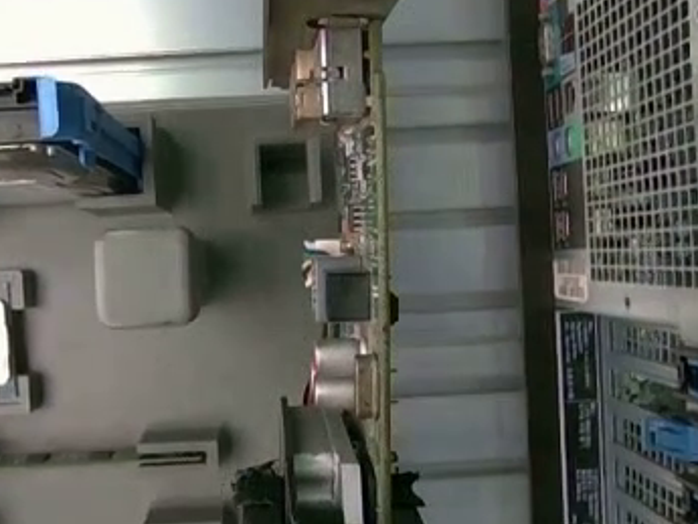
Operator: Looking at this photo, would you say the surface at (632, 189) is nearer to the camera than the surface at (644, 520)?
Robot: yes
Operator: How far into the scene is the surface at (583, 108), counting from the camera? Round it.
Robot: 33 centimeters
Operator: What is the depth value of the surface at (31, 185)? Round it.
Robot: 28 centimeters
Operator: how about the surface at (628, 423), is it farther than 20 centimeters from the camera
Robot: yes
Operator: Tell me the distance from the viewpoint to the surface at (403, 415). Round it.
Robot: 38 centimeters
Operator: What distance separates the surface at (35, 118) from the camera? Round it.
Robot: 22 centimeters
Operator: Measure the straight-line distance from the surface at (628, 423) to the surface at (644, 520). Round it.
Robot: 4 centimeters
Operator: Give the 3D distance separating the surface at (632, 189) and the surface at (583, 108). Round it.
Robot: 5 centimeters
